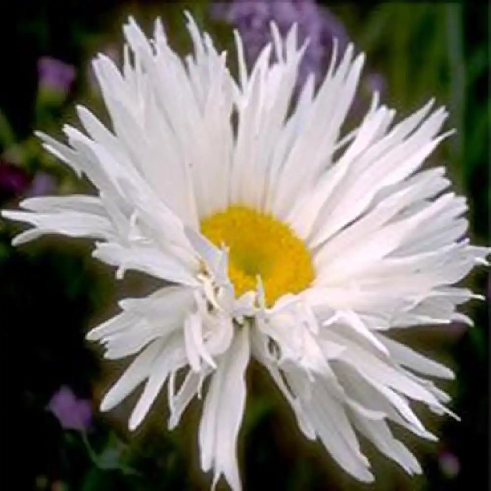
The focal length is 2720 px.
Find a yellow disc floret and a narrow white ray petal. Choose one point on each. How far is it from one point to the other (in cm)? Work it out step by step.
Yellow disc floret: at (260, 252), depth ≈ 58.6 cm
Narrow white ray petal: at (333, 428), depth ≈ 54.9 cm
Gap across the image ≈ 3.8 cm
Depth gap = 58.6 − 54.9 = 3.7 cm
Straight-line distance = √(gap across the image² + depth gap²) = √(3.8² + 3.7²) = 5.3 cm
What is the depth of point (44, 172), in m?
0.66
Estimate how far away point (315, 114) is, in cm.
59.6
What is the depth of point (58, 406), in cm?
60.7
